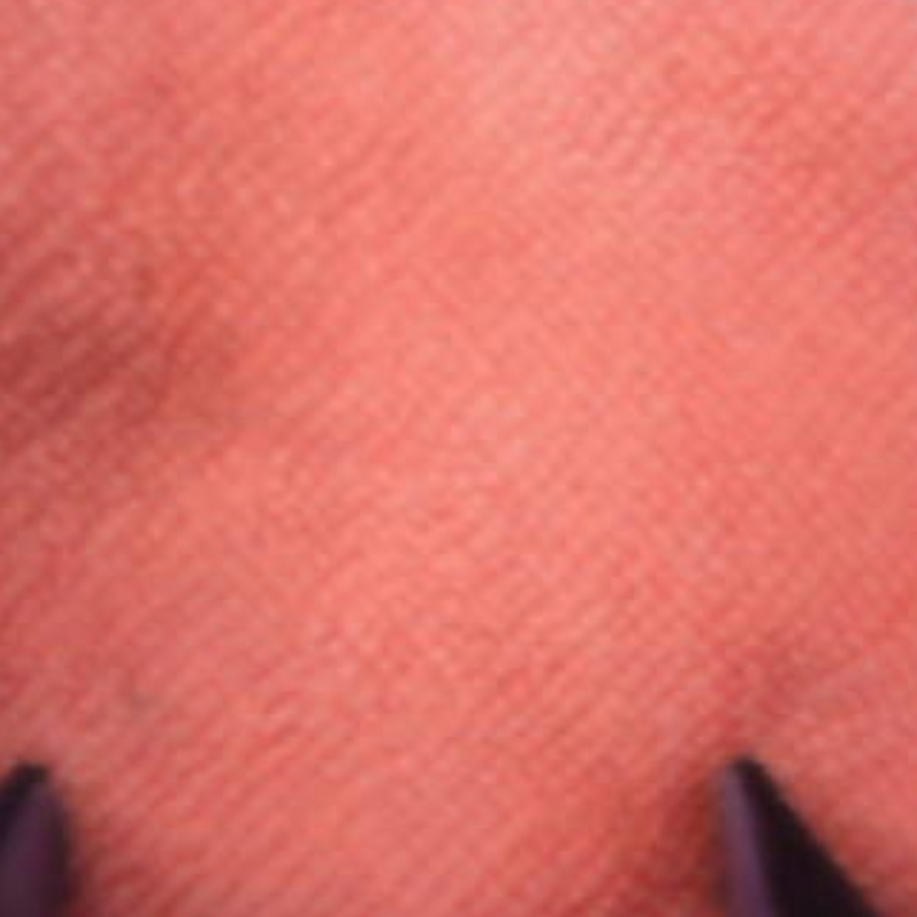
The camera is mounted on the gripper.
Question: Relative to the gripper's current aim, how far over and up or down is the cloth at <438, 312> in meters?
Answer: 0.002 meters right and 0.025 meters up

